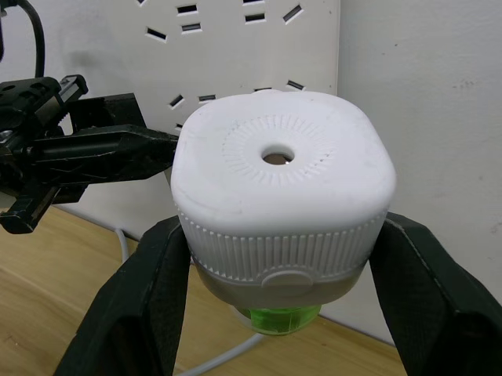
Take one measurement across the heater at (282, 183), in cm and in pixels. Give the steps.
Actual size ≈ 7.1 cm
Opposite edges: (255, 91), (320, 306)
Size in pixels = √((320 − 255)² + (306 − 91)²) = 225 px
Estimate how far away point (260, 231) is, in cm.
6.7
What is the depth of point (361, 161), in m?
0.076
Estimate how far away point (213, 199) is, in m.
0.069
